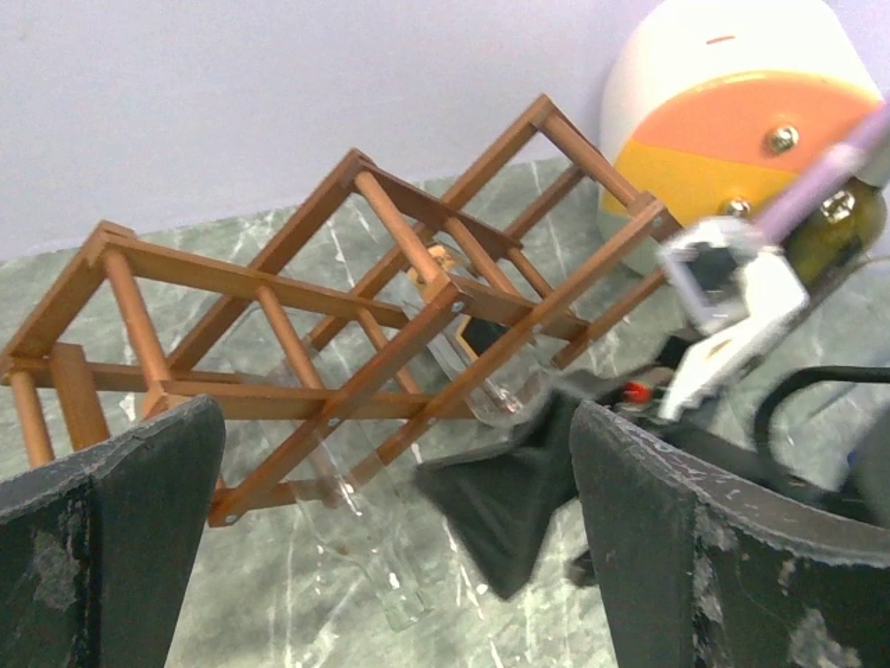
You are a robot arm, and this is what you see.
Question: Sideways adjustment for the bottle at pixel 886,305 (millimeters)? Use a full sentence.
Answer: Centering the tool tip on the bottle at pixel 886,305 calls for a sideways translation of 337 mm right.

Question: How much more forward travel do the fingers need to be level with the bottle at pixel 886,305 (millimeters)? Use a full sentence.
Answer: Along where the gripper points, the separation between its tips and the bottle at pixel 886,305 is 208 mm.

